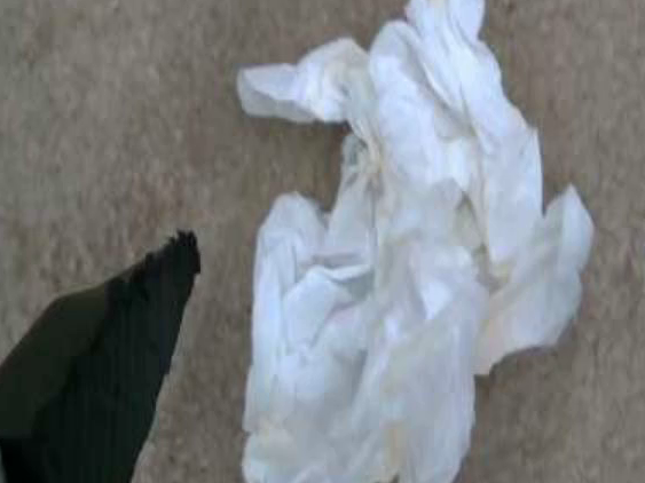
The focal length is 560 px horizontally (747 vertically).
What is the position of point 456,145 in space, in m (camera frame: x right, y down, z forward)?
(0.028, -0.015, 0.116)

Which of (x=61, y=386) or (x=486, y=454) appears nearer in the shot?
(x=61, y=386)

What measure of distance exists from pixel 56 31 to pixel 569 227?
13.1 centimetres

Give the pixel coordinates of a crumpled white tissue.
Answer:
[402,300]

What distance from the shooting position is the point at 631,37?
134 millimetres

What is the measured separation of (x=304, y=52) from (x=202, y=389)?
6.9 cm

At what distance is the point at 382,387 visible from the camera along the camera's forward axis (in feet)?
0.366

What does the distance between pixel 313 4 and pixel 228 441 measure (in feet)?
0.282

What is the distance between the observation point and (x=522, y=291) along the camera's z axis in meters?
0.113

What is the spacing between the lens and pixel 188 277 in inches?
4.95

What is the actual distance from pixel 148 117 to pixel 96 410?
7.5 cm

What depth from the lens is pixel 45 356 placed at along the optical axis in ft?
0.277

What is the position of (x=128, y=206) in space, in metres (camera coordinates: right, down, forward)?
(-0.049, -0.007, 0.148)

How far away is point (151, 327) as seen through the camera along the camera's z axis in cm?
10.7

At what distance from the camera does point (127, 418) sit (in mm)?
97

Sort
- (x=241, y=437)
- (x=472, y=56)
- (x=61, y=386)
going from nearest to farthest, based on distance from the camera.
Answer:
(x=61, y=386) → (x=472, y=56) → (x=241, y=437)

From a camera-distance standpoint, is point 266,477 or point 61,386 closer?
point 61,386

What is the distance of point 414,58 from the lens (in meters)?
0.117
